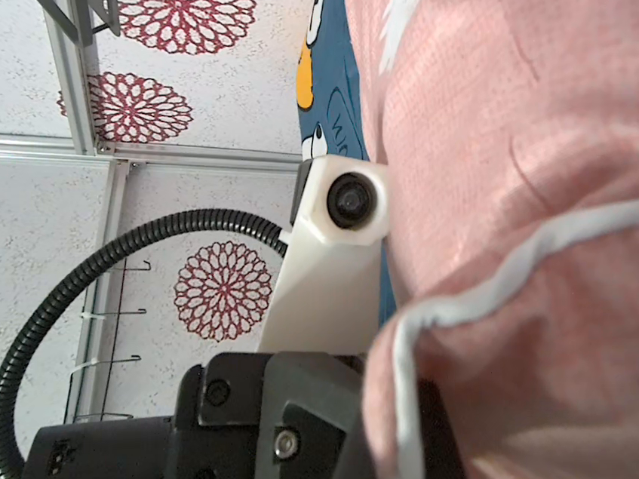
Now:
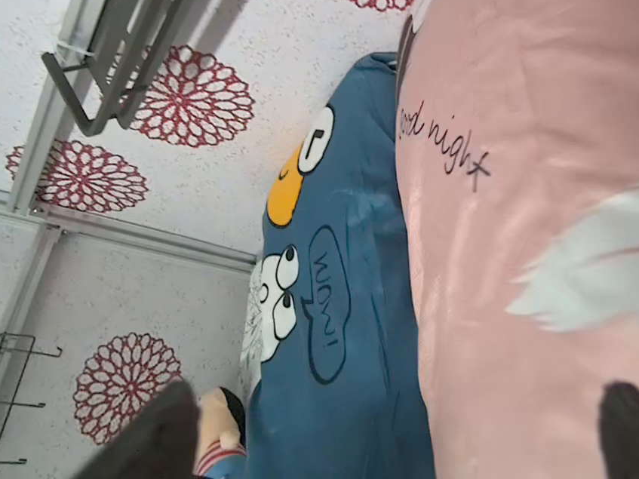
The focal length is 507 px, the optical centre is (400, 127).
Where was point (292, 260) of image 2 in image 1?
[320, 136]
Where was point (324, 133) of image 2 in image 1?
out of view
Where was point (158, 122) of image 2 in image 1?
[170, 33]
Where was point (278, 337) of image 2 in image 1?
hidden
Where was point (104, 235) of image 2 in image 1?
[171, 161]
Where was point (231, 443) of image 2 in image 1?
hidden
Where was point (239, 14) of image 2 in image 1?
out of view
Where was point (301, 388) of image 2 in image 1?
hidden
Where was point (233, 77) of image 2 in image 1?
out of view
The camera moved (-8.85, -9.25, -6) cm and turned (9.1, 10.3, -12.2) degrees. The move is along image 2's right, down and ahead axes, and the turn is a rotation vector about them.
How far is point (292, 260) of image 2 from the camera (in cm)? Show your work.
In image 1: (320, 136)
Lens distortion: small, but non-square pixels can throw off triangulation
Depth ≈ 71.2 cm
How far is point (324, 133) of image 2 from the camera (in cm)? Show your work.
In image 1: out of view, so can't triangulate
Depth ≈ 69.6 cm
